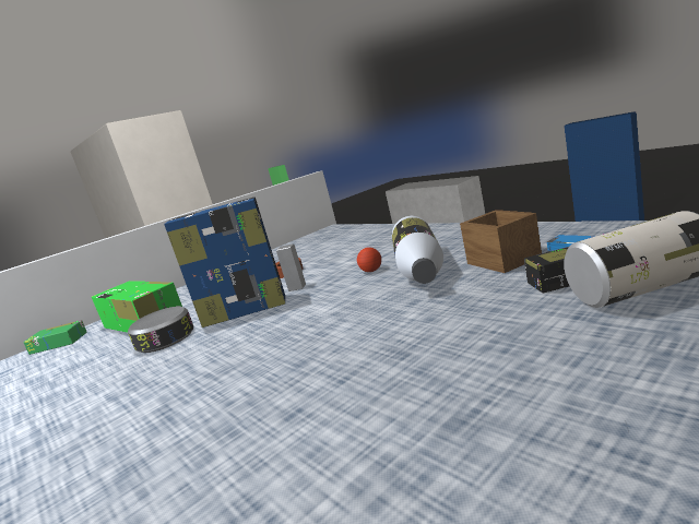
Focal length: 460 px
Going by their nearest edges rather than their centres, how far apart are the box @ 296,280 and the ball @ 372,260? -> 9.2 centimetres
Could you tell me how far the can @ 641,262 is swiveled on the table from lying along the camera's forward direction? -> 85 deg
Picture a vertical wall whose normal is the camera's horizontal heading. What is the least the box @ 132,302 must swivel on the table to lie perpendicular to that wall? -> 47 deg
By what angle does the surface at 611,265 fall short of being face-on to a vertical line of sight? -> 62 deg
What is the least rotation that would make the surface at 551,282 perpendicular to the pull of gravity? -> 90 deg
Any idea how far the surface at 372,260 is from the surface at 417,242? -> 11.8 centimetres
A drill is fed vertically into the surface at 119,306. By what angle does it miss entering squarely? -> 90 deg
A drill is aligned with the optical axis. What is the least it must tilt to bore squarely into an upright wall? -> 15 deg
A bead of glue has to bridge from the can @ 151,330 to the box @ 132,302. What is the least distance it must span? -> 1.1 centimetres
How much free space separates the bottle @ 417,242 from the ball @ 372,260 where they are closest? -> 2.3 centimetres
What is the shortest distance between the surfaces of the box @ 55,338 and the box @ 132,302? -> 3.2 centimetres
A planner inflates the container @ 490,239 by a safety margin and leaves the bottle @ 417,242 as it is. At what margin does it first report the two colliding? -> 3.3 centimetres
